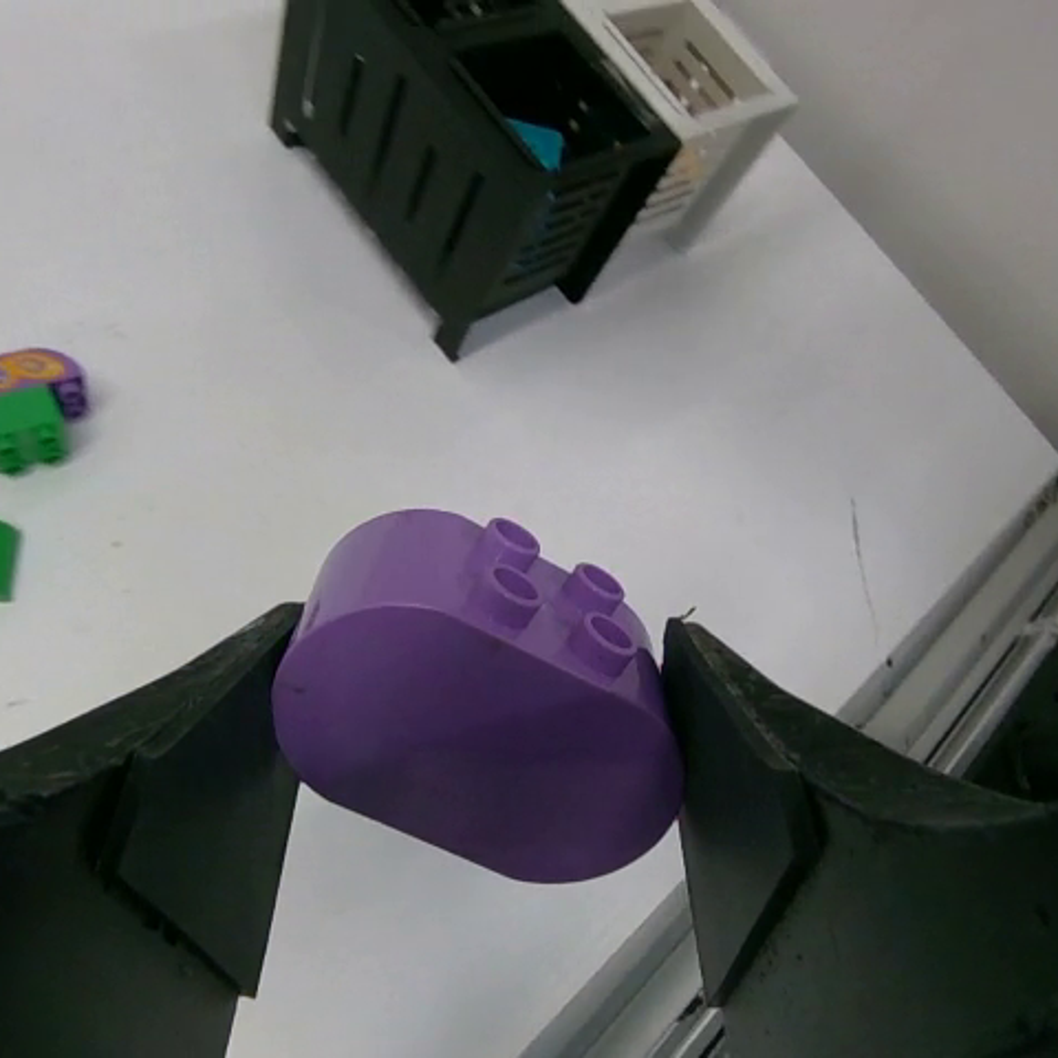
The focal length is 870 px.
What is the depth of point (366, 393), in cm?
46.0
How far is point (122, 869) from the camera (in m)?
0.08
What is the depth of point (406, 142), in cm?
42.4
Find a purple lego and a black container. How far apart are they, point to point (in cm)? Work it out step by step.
Purple lego: pixel (466, 688), depth: about 11.8 cm
Black container: pixel (402, 93), depth: about 41.0 cm
Gap across the image: about 23.7 cm
Depth gap = 41.0 - 11.8 = 29.2 cm
Distance = sqrt(gap across the image^2 + depth gap^2) = sqrt(23.7^2 + 29.2^2) = 37.6 cm
